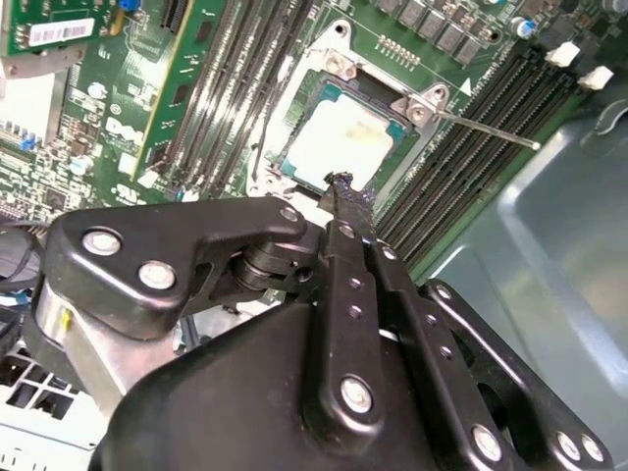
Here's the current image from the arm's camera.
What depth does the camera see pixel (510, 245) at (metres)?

Approx. 0.194 metres

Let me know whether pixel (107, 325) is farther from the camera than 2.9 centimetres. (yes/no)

Yes

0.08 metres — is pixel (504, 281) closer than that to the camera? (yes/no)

No

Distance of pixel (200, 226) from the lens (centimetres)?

Approx. 8.9 centimetres

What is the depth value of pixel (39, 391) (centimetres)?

Approx. 23.6 centimetres

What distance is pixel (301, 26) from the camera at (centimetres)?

Approx. 17.3 centimetres

